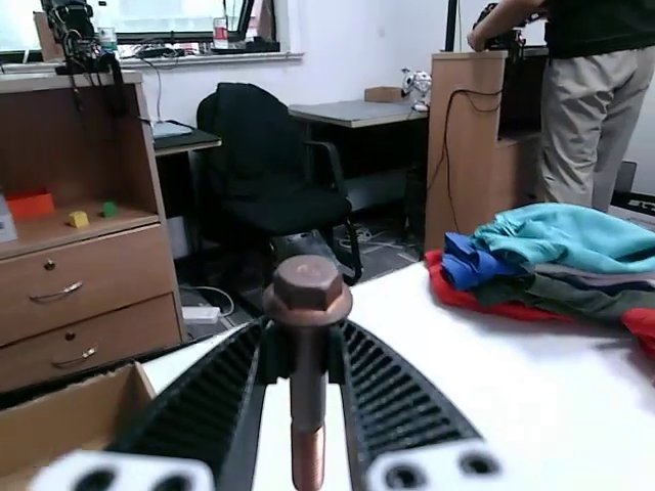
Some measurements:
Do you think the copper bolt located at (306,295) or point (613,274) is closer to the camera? The copper bolt located at (306,295)
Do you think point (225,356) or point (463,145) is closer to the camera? Point (225,356)
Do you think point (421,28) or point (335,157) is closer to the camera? Point (335,157)
